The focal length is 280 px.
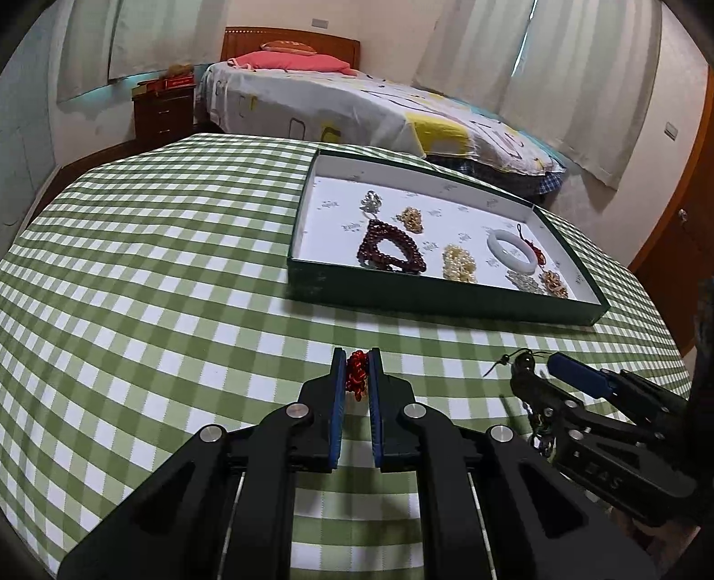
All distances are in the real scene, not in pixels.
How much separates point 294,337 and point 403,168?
0.257 metres

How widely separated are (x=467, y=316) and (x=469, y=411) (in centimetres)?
7.8

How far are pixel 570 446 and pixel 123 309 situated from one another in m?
0.264

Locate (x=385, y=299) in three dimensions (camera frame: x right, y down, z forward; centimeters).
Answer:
(1.9, 0.6, 18.3)

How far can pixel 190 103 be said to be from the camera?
1.336 m

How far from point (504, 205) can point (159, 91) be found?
2.061 metres

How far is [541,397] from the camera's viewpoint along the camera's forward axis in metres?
0.122

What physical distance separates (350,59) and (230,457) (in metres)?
3.068

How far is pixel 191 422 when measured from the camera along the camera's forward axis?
11.2cm

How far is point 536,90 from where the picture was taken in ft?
3.594

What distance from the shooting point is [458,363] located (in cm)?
17.3

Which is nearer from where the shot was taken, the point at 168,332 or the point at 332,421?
the point at 332,421

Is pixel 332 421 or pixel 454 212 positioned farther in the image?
pixel 454 212

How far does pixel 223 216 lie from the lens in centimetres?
23.2

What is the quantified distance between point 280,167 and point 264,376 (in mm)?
278

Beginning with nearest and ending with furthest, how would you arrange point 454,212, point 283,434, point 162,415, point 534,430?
point 283,434, point 162,415, point 534,430, point 454,212

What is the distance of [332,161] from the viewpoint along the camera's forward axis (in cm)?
31.1

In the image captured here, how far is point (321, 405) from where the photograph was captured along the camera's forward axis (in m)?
0.083

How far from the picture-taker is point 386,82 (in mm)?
1858

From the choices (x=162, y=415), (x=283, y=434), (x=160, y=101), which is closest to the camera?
(x=283, y=434)

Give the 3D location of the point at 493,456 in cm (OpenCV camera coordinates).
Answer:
(3.5, 4.3, 5.7)

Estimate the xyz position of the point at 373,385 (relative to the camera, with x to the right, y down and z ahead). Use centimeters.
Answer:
(0.6, 3.3, 9.3)

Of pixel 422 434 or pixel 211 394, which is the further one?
pixel 211 394
